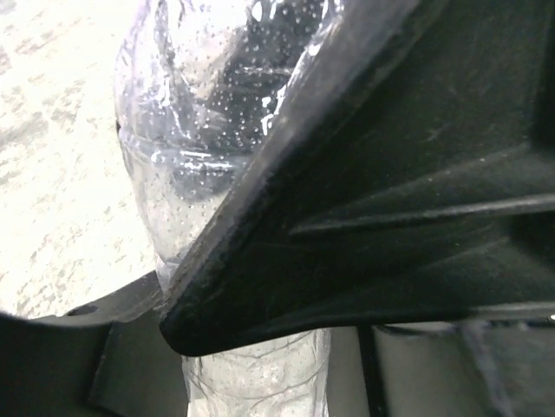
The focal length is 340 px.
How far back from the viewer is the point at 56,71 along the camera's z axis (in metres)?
0.419

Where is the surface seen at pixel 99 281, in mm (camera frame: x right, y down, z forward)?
(-178, 71, 339)

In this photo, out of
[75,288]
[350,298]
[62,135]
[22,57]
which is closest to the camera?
[350,298]

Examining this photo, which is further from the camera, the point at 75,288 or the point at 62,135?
the point at 62,135

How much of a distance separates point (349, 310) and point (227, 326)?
0.078 feet

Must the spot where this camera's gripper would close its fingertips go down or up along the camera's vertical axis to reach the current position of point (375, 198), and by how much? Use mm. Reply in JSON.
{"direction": "up", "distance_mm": 20}

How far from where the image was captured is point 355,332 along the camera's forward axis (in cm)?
7.2

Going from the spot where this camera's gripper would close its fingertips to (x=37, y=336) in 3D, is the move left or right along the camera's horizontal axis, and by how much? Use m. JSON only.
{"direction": "left", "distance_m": 0.027}

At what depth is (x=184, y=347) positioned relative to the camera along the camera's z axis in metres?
0.069

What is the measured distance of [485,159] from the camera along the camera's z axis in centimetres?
5.2

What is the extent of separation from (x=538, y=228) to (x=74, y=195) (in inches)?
16.00

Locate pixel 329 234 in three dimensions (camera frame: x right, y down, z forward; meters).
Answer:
(0.008, 0.004, 0.054)

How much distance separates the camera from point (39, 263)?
332 millimetres

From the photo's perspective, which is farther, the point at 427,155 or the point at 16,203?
the point at 16,203

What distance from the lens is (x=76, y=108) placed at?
16.01 inches

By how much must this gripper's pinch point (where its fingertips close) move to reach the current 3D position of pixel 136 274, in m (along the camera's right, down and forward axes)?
(-0.139, 0.049, 0.201)

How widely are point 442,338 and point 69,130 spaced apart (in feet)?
1.486

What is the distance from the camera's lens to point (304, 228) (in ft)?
0.175

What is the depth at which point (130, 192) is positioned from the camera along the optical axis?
1.254 ft

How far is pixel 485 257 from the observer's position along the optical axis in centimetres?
6.0

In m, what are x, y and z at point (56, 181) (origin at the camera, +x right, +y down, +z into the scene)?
(-0.240, -0.032, 0.367)

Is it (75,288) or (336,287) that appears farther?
(75,288)

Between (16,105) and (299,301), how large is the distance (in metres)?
0.469

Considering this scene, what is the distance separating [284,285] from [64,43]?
1.714 ft

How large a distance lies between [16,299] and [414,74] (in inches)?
15.45

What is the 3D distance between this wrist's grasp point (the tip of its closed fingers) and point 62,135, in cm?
35.5

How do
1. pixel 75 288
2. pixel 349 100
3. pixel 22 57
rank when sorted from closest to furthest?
pixel 349 100
pixel 75 288
pixel 22 57
